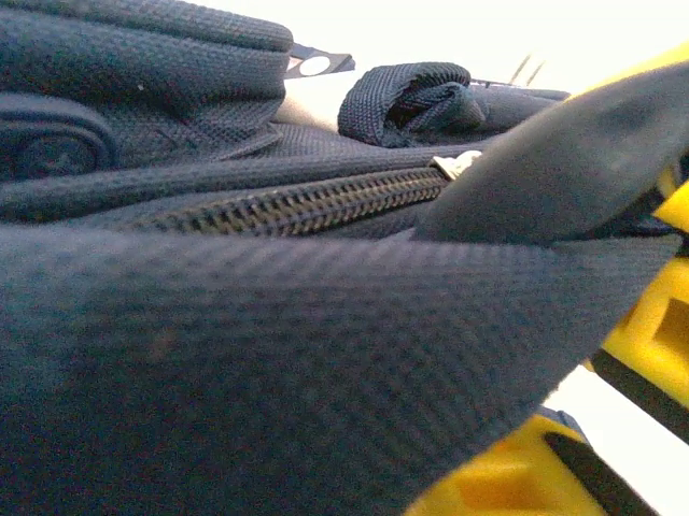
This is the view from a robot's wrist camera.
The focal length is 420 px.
Find the distance between pixel (x=500, y=473) and the camera. Give it in cm.
5.8

Which of these is closer to the viewer: pixel (x=594, y=68) or pixel (x=663, y=289)?
pixel (x=663, y=289)

What distance separates pixel (x=514, y=287) from the camera (cm)?
4.9

